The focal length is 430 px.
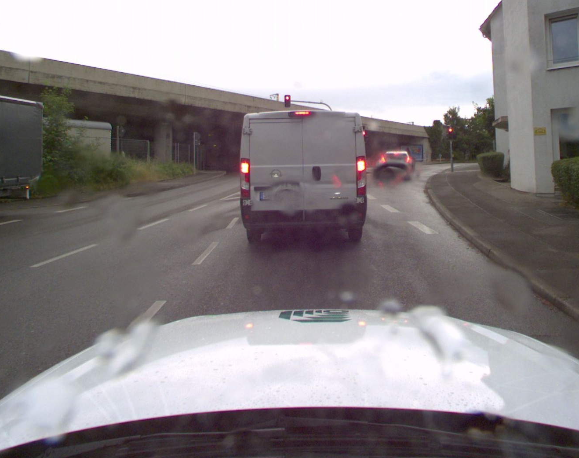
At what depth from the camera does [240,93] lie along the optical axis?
126 ft

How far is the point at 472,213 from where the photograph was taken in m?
9.52

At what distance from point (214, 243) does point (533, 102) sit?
10.1 metres

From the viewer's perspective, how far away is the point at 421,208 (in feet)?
37.4

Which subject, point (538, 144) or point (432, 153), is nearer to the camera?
point (538, 144)

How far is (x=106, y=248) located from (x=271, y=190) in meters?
3.03

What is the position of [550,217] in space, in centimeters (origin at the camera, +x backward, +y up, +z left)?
(-834, 24, -518)

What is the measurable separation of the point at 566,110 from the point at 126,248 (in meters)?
11.9

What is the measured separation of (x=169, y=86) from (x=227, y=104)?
233 inches

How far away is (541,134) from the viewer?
38.2 ft

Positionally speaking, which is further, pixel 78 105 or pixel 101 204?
pixel 78 105

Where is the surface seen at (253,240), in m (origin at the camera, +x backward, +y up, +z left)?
(-6.85, -0.14, 0.54)

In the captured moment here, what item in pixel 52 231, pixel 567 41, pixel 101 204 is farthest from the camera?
pixel 101 204

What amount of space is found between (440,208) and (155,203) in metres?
9.15

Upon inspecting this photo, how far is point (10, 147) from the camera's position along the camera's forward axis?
11821 mm

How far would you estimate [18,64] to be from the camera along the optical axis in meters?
25.4

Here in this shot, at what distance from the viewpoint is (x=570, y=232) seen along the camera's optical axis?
6812 millimetres

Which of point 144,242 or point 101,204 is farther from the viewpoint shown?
point 101,204

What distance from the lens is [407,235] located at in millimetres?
7860

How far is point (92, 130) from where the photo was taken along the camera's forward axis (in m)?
26.5

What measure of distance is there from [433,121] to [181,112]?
1947 inches

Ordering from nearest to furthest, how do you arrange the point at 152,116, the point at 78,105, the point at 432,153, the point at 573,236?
the point at 573,236
the point at 78,105
the point at 152,116
the point at 432,153

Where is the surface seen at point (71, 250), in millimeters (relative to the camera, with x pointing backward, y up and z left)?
(-7464, -292, 3621)
